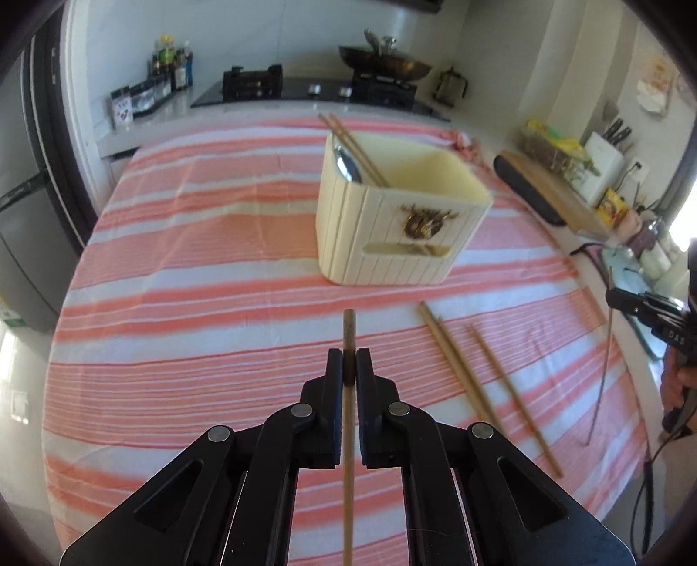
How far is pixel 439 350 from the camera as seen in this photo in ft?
0.861

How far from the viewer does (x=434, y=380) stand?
24.1cm

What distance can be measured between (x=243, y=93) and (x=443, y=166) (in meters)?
0.645

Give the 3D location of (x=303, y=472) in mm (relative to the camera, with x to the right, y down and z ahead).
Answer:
(-34, 144, 174)

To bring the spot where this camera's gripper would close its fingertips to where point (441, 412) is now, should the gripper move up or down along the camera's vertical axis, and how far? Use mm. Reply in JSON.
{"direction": "down", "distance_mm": 81}

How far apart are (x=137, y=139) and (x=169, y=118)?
0.307 feet

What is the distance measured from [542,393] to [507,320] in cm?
10.8

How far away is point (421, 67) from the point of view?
61.0cm

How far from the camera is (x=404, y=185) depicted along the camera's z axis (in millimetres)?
322

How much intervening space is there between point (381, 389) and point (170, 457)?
0.199 metres

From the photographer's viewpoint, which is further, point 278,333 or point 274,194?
point 274,194

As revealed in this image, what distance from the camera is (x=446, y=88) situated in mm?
886

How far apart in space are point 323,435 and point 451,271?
31.2 cm

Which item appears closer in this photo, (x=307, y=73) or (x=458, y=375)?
(x=458, y=375)

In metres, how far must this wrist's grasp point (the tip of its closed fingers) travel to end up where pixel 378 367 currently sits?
0.121

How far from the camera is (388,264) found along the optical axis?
271 millimetres

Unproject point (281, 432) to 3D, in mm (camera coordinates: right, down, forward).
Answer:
(-18, 40, 66)

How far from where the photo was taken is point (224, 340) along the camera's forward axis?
9.01 inches

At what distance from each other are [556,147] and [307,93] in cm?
80.1

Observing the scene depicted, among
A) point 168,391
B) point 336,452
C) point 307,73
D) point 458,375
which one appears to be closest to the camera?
point 336,452

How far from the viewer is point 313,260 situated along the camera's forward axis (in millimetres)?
306

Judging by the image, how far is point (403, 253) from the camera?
0.866 feet

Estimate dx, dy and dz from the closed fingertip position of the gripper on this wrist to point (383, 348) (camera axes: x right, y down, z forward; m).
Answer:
(0.036, 0.023, 0.124)

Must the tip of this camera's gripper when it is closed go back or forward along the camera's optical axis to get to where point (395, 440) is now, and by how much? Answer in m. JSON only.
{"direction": "back", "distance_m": 0.062}

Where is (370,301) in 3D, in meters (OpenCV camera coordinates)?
(0.026, 0.014, 0.285)

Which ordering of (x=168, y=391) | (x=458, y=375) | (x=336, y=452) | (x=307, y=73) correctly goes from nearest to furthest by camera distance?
(x=336, y=452) < (x=168, y=391) < (x=458, y=375) < (x=307, y=73)

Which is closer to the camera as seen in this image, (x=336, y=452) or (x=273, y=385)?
(x=336, y=452)
